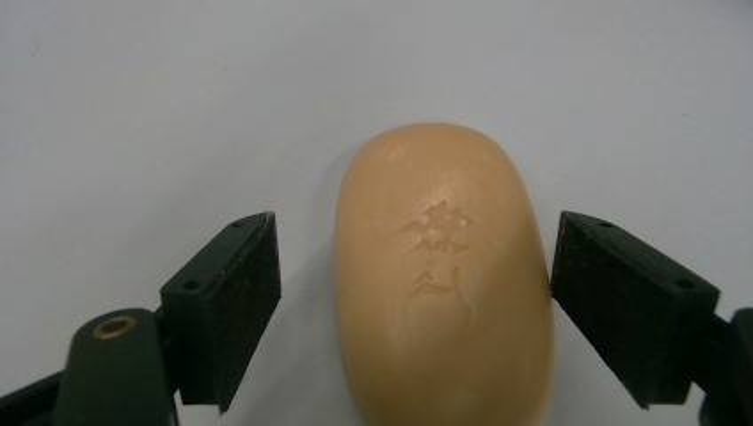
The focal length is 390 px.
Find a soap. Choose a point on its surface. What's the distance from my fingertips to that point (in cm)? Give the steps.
Where the fingertips would meet: at (409, 238), depth ≈ 11.4 cm
Soap: at (443, 297), depth ≈ 9.2 cm
Ahead = object depth - fingertip depth = 9.2 - 11.4 = -2.2 cm
Right of the fingertips ≈ 0.6 cm
Down from the fingertips ≈ 1.3 cm
Distance = sqrt(ahead^2 + right^2 + down^2) = sqrt((-2.2)^2 + 0.6^2 + 1.3^2) = 2.6 cm
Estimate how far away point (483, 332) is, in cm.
9.0
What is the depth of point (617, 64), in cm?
14.6
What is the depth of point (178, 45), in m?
0.15
